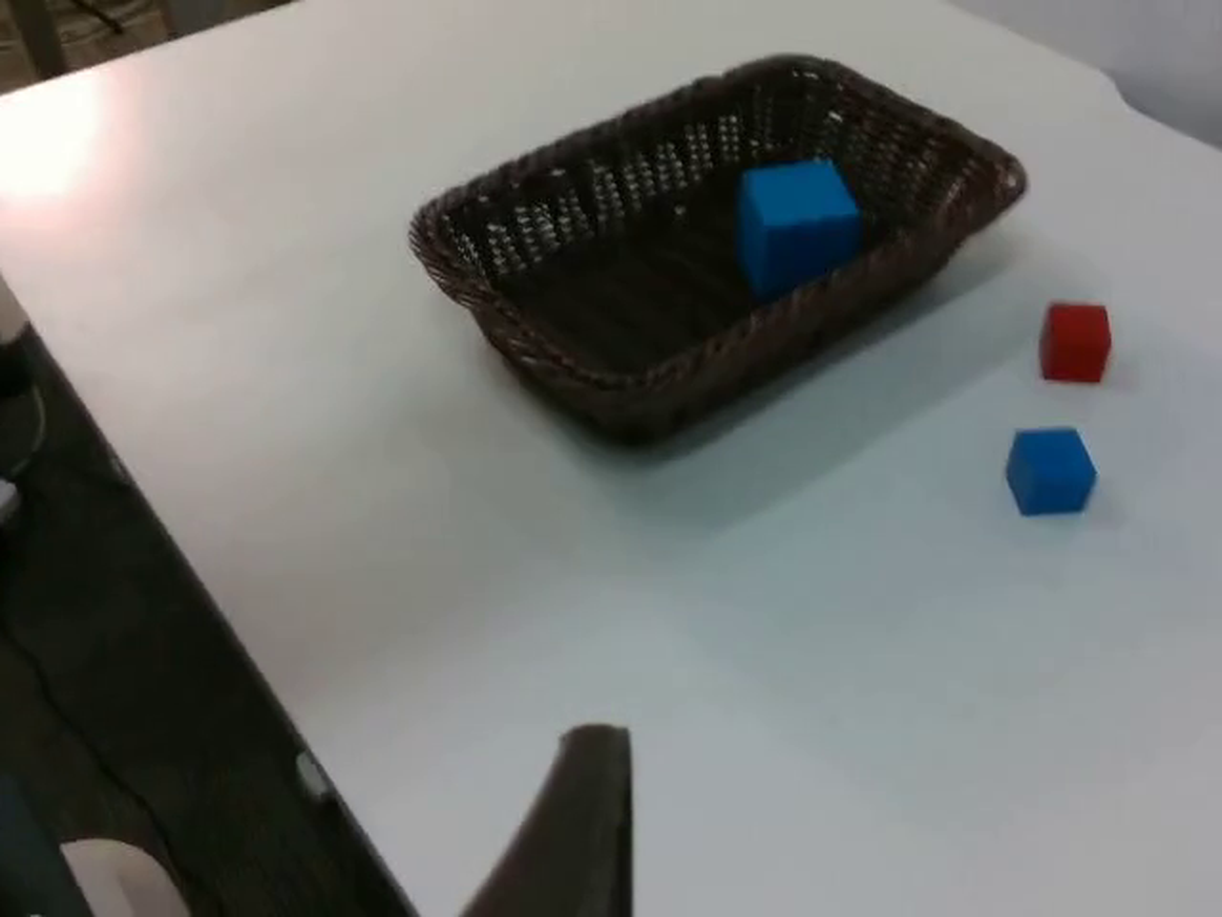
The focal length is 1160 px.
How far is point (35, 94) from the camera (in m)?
0.845
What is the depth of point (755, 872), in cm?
42.1
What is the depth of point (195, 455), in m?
0.580
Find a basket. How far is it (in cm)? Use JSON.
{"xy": [575, 371], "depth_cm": 52.6}
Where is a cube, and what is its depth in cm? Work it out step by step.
Position in the image: (795, 226)
Opposite edges: (737, 246), (849, 193)
Size in the image = sqrt((849 - 737)^2 + (246 - 193)^2) = 124 px
Real size ≈ 6.6 cm
Depth = focal length * real size / size in the image = 1160 * 6.6 / 124 = 61.7 cm
